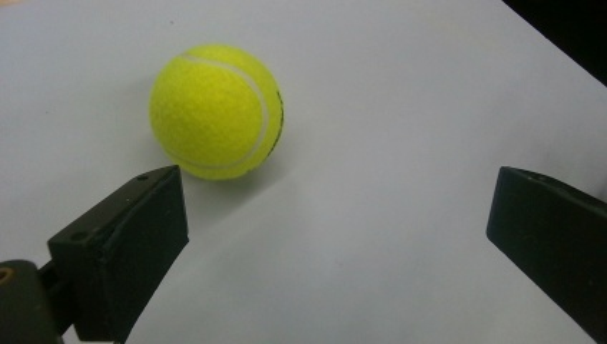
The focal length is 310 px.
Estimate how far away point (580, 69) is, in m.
0.353
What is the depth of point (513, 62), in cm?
32.3
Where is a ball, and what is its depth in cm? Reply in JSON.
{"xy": [215, 111], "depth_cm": 13.0}
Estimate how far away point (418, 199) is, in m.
0.217
